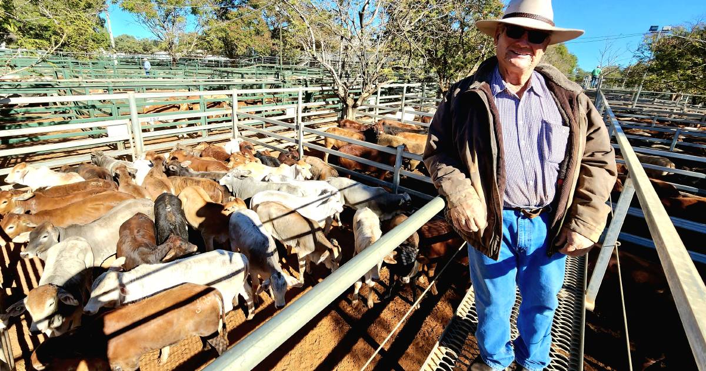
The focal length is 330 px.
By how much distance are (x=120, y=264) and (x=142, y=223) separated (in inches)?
26.4

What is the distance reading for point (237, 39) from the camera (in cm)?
3231

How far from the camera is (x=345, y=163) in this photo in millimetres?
7672

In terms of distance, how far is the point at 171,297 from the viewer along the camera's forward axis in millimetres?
3100

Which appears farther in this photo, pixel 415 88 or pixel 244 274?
pixel 415 88

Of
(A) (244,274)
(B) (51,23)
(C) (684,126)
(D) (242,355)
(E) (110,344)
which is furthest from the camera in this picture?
(C) (684,126)

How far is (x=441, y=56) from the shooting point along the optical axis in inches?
616

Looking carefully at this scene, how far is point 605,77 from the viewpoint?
34.7 m

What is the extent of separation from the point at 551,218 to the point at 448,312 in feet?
8.59

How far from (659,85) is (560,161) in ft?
88.6

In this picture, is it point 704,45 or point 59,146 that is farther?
point 704,45

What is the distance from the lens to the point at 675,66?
54.5ft

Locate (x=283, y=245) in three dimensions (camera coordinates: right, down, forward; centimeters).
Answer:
(-113, 98, 545)

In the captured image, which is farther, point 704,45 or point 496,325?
point 704,45

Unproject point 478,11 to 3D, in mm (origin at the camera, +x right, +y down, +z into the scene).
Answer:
(5363, -7423, 14227)

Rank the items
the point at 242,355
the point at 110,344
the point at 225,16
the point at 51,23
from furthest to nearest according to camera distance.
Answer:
the point at 225,16 → the point at 51,23 → the point at 110,344 → the point at 242,355

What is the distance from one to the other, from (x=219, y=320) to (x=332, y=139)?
20.1 feet

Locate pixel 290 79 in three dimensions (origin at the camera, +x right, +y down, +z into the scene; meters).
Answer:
(-3.41, -5.79, 18.16)

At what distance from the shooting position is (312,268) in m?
5.06

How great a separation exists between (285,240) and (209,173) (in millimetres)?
2699

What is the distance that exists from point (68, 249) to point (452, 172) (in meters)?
4.50

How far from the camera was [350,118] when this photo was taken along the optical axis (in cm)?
1256

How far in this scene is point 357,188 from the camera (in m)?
6.01
